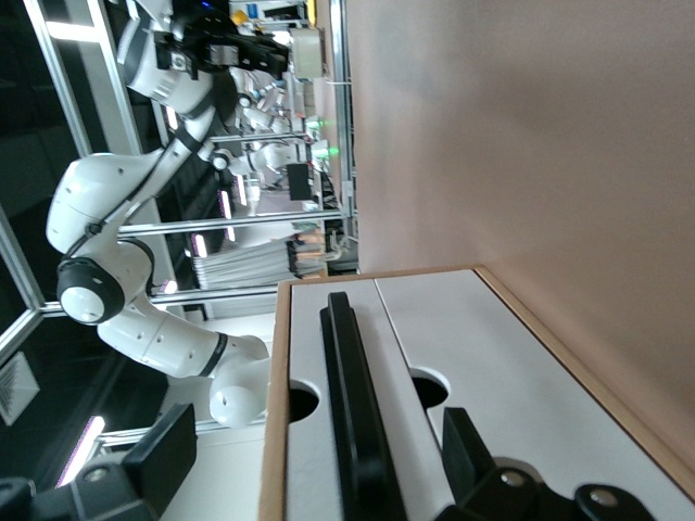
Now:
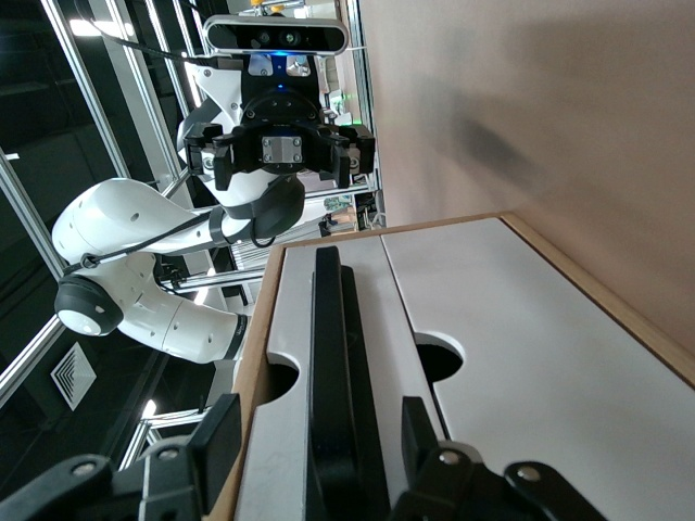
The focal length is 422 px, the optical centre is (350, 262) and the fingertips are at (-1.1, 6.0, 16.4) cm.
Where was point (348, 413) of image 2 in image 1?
[375, 429]
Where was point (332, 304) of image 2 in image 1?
[350, 341]
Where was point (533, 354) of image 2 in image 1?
[502, 389]
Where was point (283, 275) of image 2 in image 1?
[293, 311]
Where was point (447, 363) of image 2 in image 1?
[434, 393]
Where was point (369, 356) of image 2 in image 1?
[375, 385]
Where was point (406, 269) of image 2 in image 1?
[398, 312]
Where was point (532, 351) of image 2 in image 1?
[501, 386]
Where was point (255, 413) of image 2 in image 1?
[289, 428]
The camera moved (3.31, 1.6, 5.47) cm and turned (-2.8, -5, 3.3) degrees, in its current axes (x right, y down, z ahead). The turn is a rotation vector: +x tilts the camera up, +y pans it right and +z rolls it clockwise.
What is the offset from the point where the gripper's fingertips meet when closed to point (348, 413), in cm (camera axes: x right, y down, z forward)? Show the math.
In image 1: (375, 429)
Lens distortion: small
Corrected for the turn = (375, 429) rotated by (2.8, 5, -3.3) degrees = (420, 404)
Disparity in x = 420 - 348 = 72 px
Pixels from centre = 420 - 350 = 70 px
Depth = (focal length × move right - pixels from centre × move ahead) / disparity = (422 × 3.31 - 70 × 5.47) / 72 = (1396.82 - 382.9) / 72 = 1013.92 / 72 = 14.1 cm
Right of the camera = (x - centre x) × depth / focal length = (348 - 350) × 14.1 / 422 = -0.1 cm
Down from the camera = (y - centre y) × depth / focal length = (413 - 262) × 14.1 / 422 = 5.0 cm
From the fingertips = (right, down, depth) - fingertips = (-0.1, 5.0, 14.1) - (-1.1, 6.0, 16.4) = (1.0, -1.0, -2.3) cm
Between the fingers? maybe
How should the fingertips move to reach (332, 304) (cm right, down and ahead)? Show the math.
In image 1: (350, 341)
Lens distortion: small
Corrected for the turn = (350, 341) rotated by (2.8, 5, -3.3) degrees = (391, 319)
Disparity in x = 391 - 332 = 59 px
Pixels from centre = 391 - 350 = 41 px
Depth = (focal length × move right - pixels from centre × move ahead) / disparity = (422 × 3.31 - 41 × 5.47) / 59 = (1396.82 - 224.27) / 59 = 1172.55 / 59 = 19.9 cm
Right of the camera = (x - centre x) × depth / focal length = (332 - 350) × 19.9 / 422 = -0.8 cm
Down from the camera = (y - centre y) × depth / focal length = (304 - 262) × 19.9 / 422 = 2.0 cm
From the fingertips = (right, down, depth) - fingertips = (-0.8, 2.0, 19.9) - (-1.1, 6.0, 16.4) = (0.3, -4.0, 3.5) cm
Between the fingers? no
